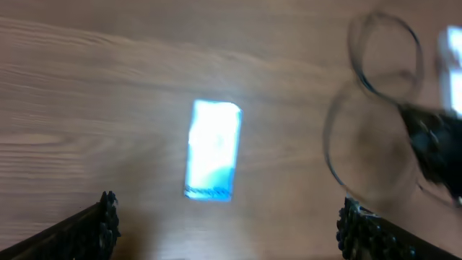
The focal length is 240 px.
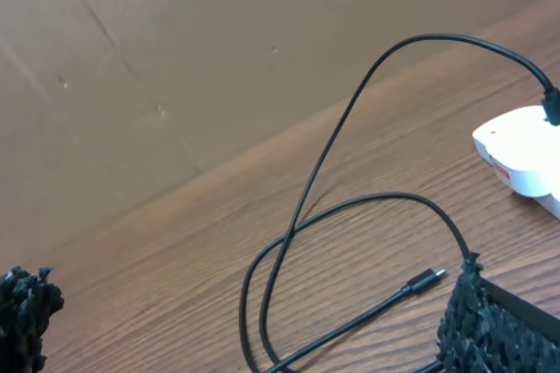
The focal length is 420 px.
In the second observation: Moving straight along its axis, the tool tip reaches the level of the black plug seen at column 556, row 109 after 0.183 m.
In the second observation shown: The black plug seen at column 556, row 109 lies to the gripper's right.
